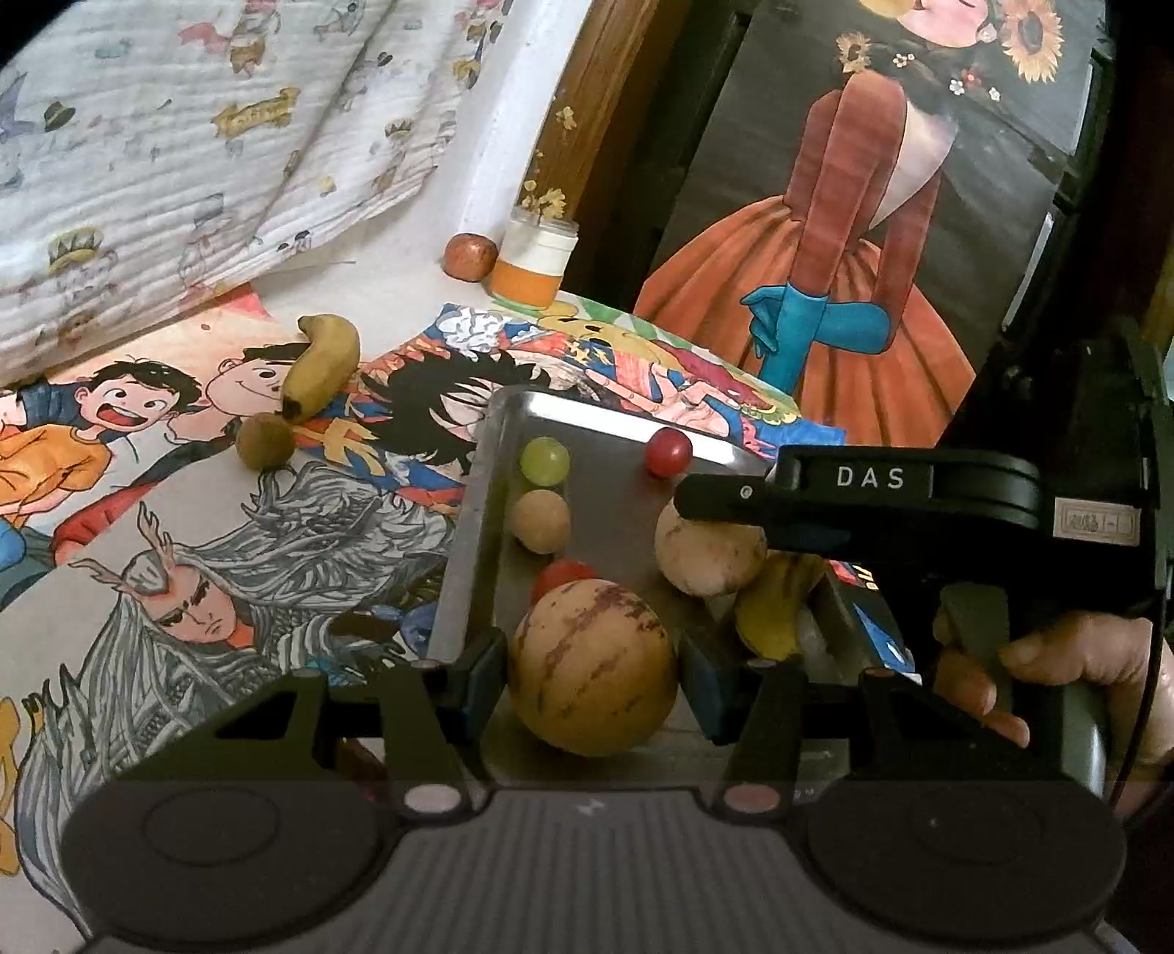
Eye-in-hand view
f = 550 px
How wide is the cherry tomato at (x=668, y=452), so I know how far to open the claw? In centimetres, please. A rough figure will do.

About 3 centimetres

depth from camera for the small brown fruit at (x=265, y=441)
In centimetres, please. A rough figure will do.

About 21 centimetres

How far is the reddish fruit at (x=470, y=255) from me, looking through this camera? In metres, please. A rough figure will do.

About 0.58 metres

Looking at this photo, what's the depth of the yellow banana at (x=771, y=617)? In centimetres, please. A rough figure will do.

About 22 centimetres

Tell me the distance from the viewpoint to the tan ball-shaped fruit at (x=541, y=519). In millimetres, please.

About 234 millimetres

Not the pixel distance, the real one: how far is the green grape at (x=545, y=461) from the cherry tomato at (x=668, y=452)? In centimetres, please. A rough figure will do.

About 9 centimetres

